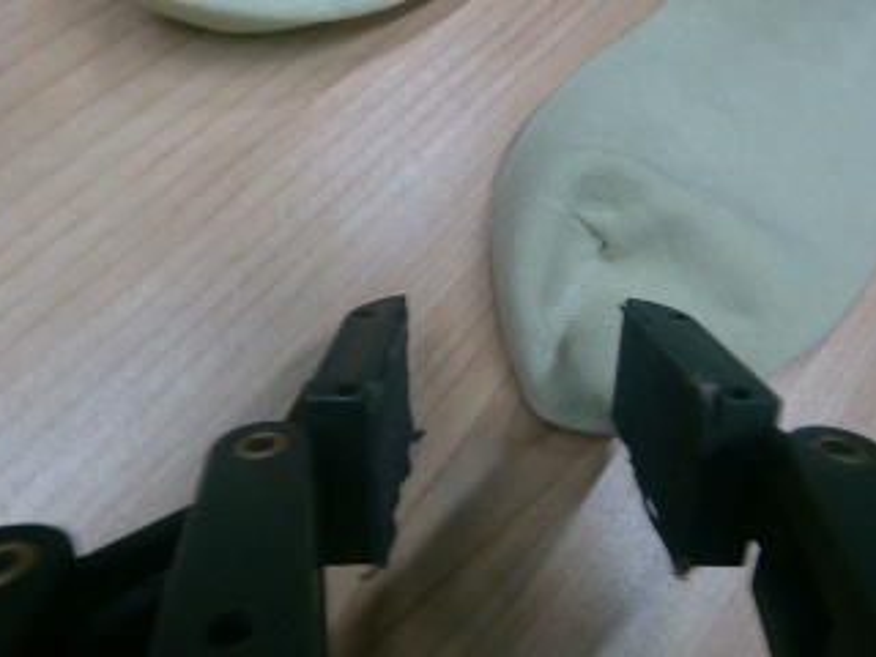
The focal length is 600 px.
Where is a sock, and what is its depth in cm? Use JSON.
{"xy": [724, 171], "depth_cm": 13.3}
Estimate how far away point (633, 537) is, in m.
0.11
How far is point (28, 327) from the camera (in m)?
0.11
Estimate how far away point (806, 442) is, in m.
0.07
